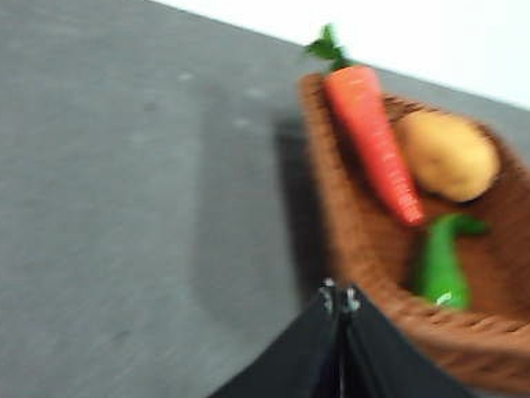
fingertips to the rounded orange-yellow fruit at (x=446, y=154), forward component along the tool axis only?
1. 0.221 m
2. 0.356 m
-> 2
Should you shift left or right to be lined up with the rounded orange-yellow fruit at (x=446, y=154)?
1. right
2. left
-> 1
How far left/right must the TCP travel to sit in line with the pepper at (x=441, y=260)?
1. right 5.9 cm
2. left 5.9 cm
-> 1
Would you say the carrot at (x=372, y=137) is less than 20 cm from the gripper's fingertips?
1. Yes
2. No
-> 2
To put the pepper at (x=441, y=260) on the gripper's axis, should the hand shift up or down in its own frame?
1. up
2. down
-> 2
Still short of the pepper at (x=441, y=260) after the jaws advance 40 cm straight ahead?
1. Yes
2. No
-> 2
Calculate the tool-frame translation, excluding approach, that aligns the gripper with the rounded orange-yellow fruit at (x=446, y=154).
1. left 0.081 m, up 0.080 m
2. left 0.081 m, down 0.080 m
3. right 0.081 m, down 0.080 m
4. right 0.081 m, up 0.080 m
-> 3
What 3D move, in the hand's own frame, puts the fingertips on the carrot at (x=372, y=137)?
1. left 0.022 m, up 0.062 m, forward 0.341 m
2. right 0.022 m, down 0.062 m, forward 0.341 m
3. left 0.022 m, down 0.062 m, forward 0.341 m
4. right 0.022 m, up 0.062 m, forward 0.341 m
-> 2
